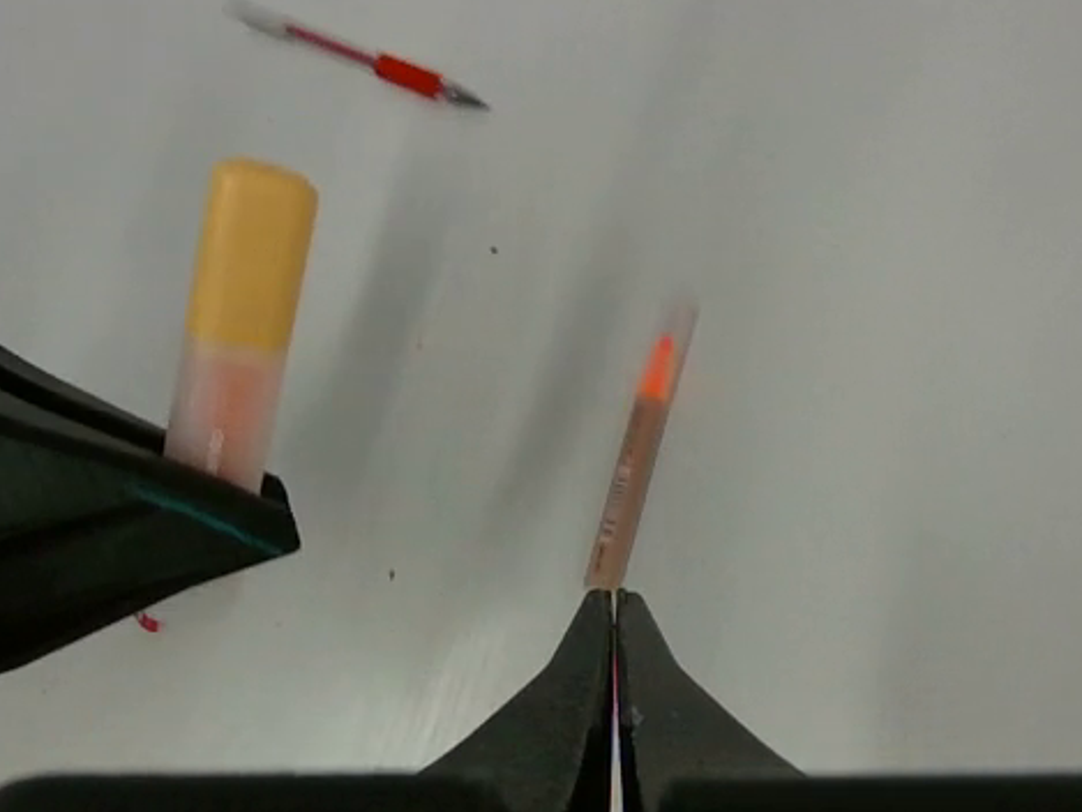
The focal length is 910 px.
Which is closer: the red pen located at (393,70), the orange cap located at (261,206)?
the orange cap

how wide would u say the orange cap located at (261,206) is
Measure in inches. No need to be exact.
about 1 in

